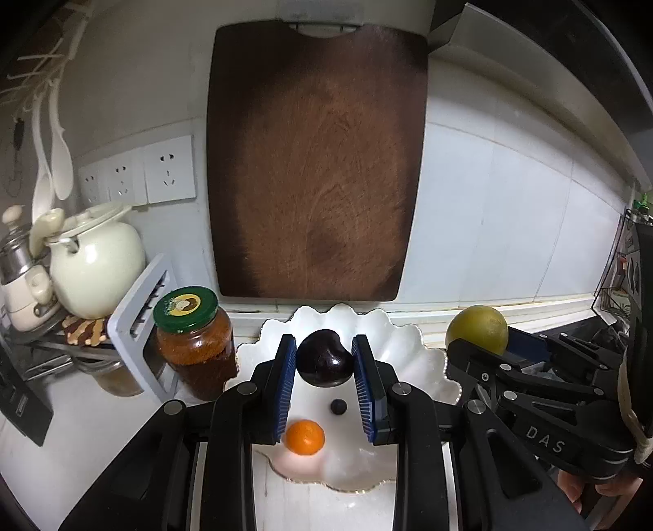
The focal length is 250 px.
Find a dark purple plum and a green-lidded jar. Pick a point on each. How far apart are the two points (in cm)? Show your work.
Dark purple plum: pixel (324, 358), depth ≈ 11.0 cm
Green-lidded jar: pixel (194, 341), depth ≈ 24.4 cm
Difference across the image ≈ 14.7 cm
Depth difference = 24.4 − 11.0 = 13.4 cm
Straight-line distance = √(difference across the image² + depth difference²) = √(14.7² + 13.4²) = 19.9 cm
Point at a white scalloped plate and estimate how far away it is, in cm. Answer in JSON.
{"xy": [399, 342], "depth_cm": 36.4}
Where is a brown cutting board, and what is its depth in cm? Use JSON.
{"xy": [316, 163], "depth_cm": 27.2}
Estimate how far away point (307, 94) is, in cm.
22.9
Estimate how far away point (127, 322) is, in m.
0.20
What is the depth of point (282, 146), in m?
0.26
